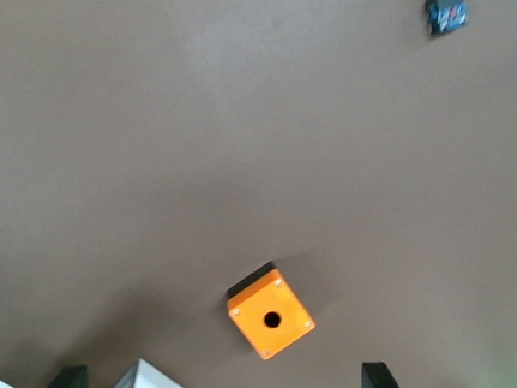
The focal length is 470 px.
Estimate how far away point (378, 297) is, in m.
0.614
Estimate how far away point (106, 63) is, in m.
0.519
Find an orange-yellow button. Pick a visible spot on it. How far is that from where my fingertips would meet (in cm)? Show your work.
Where the fingertips would meet: at (225, 372), depth ≈ 16.4 cm
Orange-yellow button: at (265, 309), depth ≈ 53.3 cm
Ahead = object depth - fingertip depth = 53.3 - 16.4 = 36.9 cm
Right of the fingertips ≈ 2.2 cm
Down from the fingertips ≈ 6.1 cm
Straight-line distance = √(ahead² + right² + down²) = √(36.9² + 2.2² + 6.1²) = 37.5 cm
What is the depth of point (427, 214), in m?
0.597
